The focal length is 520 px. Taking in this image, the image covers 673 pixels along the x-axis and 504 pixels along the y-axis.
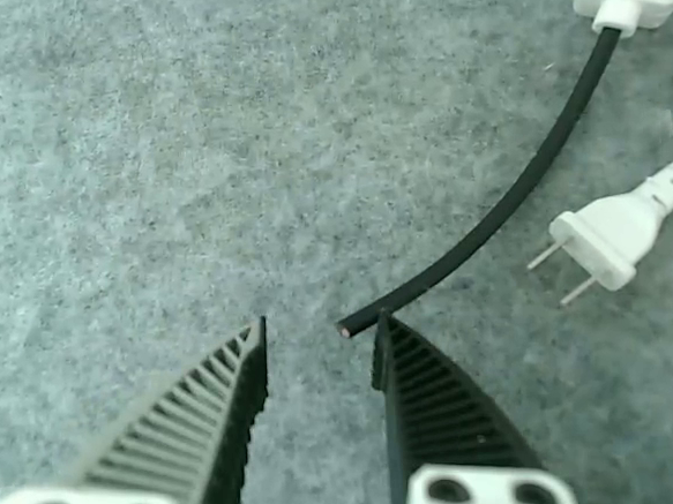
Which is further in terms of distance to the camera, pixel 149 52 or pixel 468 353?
pixel 149 52

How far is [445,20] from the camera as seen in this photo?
0.586 feet

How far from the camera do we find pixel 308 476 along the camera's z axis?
148mm

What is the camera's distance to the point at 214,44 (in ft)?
0.624

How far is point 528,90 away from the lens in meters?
0.167

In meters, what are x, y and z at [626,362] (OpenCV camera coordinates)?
(0.078, 0.030, 0.143)

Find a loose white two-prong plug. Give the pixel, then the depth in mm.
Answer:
(612, 232), 140 mm

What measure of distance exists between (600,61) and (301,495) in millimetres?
156

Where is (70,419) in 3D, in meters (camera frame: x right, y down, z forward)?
(-0.083, 0.053, 0.164)

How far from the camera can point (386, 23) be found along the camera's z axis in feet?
0.596

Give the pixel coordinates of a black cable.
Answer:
(479, 232)

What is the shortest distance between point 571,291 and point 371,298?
0.187 ft

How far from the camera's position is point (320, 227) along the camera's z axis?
0.546ft

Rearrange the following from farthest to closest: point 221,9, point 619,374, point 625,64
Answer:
1. point 221,9
2. point 625,64
3. point 619,374

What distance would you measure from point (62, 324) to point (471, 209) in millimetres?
137

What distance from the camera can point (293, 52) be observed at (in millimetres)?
185

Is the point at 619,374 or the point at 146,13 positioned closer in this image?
the point at 619,374

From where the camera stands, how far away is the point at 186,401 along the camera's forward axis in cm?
9.5

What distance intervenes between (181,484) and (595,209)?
4.81 inches
